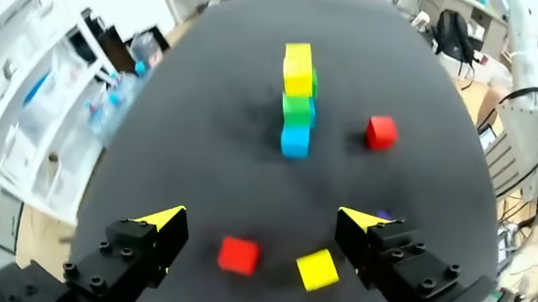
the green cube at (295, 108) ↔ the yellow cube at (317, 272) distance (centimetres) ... 16.6
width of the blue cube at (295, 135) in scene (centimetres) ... 3.1
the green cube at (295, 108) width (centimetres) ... 3.1
